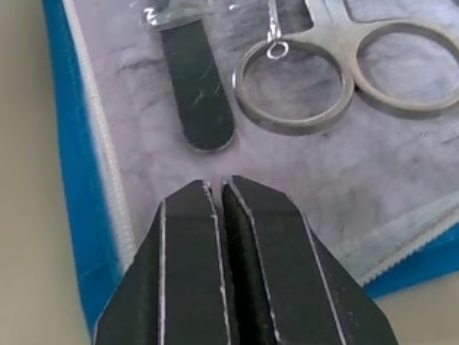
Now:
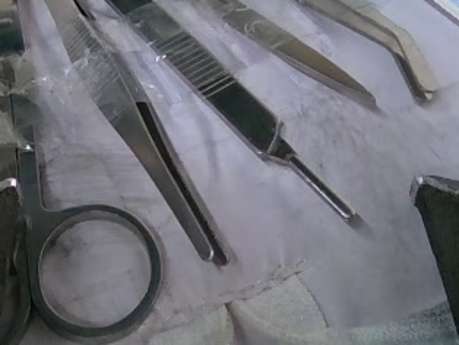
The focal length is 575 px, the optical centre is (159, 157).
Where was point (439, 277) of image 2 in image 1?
out of view
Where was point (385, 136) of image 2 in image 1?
out of view
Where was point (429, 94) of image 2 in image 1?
out of view
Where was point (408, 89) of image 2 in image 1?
out of view
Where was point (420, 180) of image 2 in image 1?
out of view
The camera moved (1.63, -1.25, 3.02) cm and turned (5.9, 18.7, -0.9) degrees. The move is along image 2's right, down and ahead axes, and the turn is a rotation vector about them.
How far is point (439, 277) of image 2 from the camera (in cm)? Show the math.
In image 1: out of view, so can't triangulate
Estimated depth ≈ 9.3 cm
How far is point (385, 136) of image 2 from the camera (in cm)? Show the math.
In image 1: out of view, so can't triangulate
Estimated depth ≈ 11.2 cm
